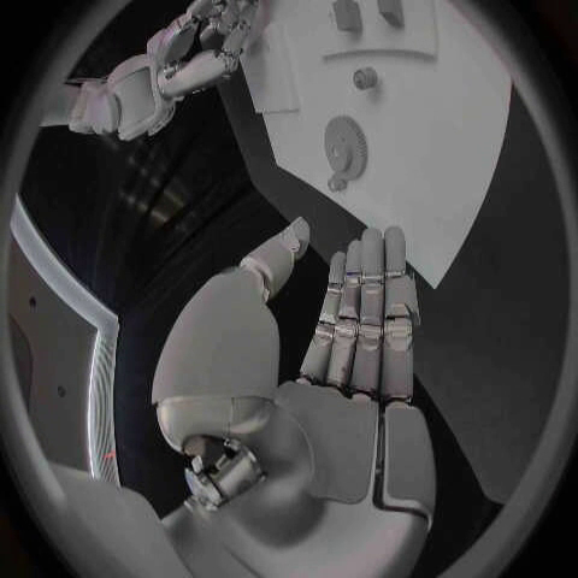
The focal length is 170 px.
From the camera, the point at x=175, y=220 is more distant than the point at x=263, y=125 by 720 millimetres.
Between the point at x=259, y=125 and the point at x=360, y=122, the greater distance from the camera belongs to the point at x=259, y=125.
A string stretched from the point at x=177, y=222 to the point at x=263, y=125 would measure 1099 millimetres.
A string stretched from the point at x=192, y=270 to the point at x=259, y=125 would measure 1006 millimetres.
